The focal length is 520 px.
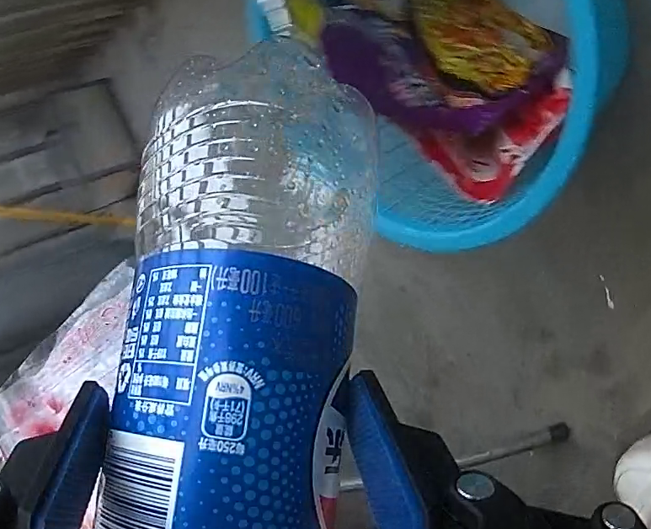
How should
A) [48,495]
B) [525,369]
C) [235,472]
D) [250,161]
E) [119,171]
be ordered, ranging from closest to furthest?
[48,495], [235,472], [250,161], [525,369], [119,171]

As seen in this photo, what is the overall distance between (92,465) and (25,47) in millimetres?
1325

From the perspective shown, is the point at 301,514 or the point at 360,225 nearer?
the point at 301,514

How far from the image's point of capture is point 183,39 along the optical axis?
93.1cm

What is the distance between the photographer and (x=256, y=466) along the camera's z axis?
0.312ft

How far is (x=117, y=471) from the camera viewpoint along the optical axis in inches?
3.79

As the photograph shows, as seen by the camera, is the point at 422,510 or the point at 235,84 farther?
the point at 235,84

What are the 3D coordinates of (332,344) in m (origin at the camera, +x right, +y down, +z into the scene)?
(0.002, 0.017, 0.112)

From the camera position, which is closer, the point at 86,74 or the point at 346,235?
the point at 346,235

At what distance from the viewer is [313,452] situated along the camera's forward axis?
103mm

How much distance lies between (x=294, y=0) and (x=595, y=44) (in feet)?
0.567

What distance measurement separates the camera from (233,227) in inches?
4.42

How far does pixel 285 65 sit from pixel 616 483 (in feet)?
1.664

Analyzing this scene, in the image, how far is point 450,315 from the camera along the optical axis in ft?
2.051

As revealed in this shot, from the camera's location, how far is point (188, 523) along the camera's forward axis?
3.50 inches

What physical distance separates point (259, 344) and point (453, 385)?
1.972ft

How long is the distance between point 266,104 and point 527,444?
0.564m

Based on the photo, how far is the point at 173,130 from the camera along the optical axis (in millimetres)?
124

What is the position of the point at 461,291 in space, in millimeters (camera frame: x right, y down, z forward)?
(161, 31, 599)

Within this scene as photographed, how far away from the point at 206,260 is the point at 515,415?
0.569m

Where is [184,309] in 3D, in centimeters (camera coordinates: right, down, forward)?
(-2.9, 0.9, 10.4)

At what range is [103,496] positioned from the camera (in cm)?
9.8

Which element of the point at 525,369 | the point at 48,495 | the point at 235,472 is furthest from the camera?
the point at 525,369
